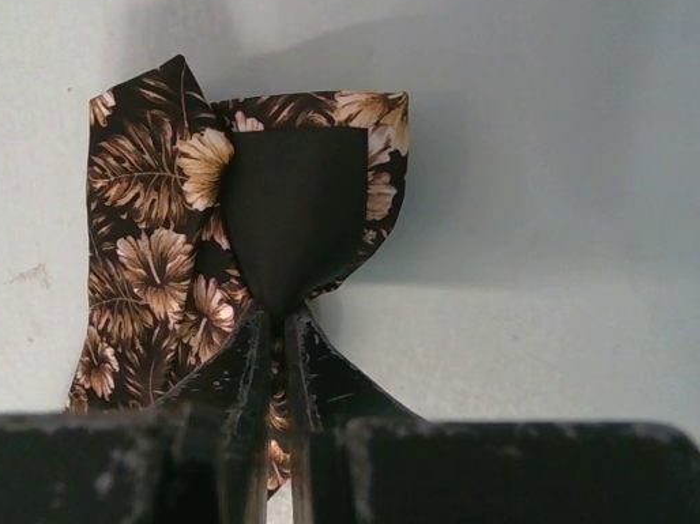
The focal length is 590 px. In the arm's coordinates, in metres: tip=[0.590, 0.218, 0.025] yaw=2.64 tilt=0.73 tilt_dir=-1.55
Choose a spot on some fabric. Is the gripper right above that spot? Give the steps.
Fabric: at (168, 294)
Where the gripper would land: (296, 295)
Offset right in the image ~ -0.033 m
Offset up in the image ~ 0.000 m
Image right, in the arm's axes = (cos(yaw), sin(yaw)) = (cos(2.64), sin(2.64)) = (-0.877, 0.481)
Image up, in the arm's axes = (-sin(yaw), cos(yaw)) = (-0.481, -0.877)
Move = offset right * image right + offset up * image up = -0.033 * (-0.877, 0.481) + 0.000 * (-0.481, -0.877) = (0.029, -0.016) m
Target = tip + move = (0.590, 0.218) + (0.029, -0.016) = (0.619, 0.202) m
Distance to move = sqrt(0.029**2 + (-0.016)**2) = 0.033 m
Lined up (within 0.02 m)? 0.033 >= 0.02, so no
